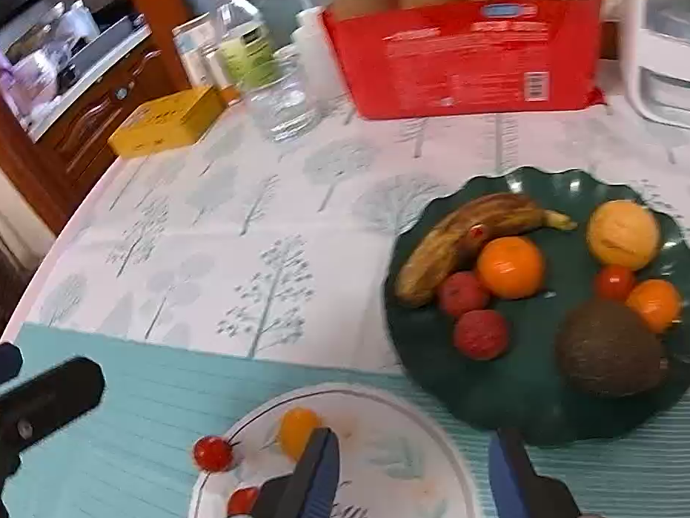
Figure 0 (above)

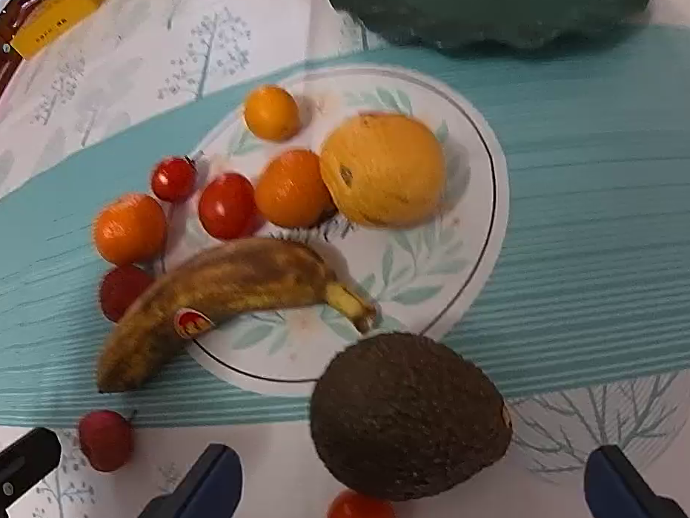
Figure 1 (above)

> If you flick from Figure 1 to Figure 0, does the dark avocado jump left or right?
right
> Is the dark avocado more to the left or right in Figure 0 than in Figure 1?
right
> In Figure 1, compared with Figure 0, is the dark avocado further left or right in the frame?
left
